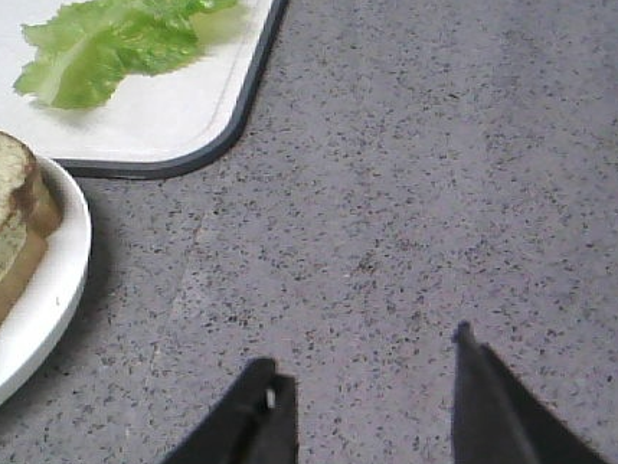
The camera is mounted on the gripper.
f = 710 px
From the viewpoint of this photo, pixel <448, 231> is 334 mm away.
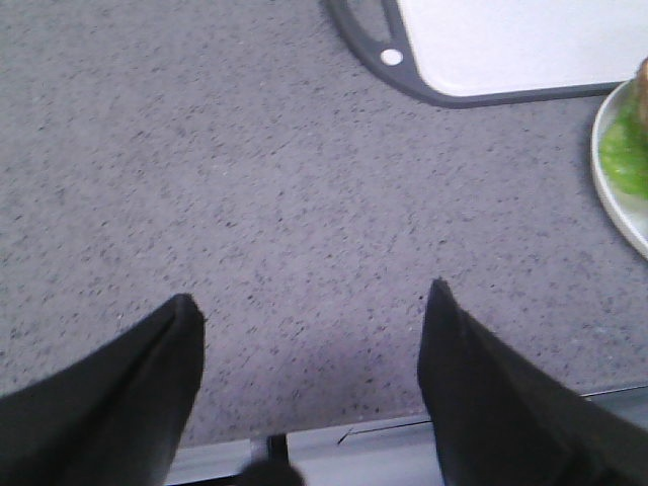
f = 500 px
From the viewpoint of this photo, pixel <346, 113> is 361 mm away.
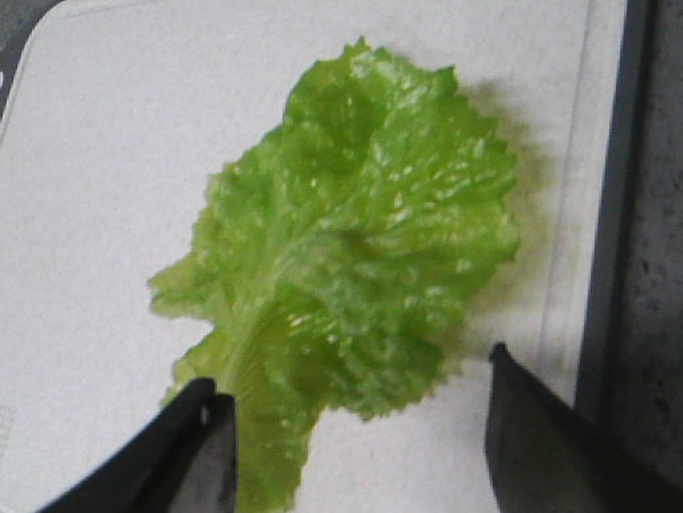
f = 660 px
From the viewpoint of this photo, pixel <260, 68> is 256 mm away.
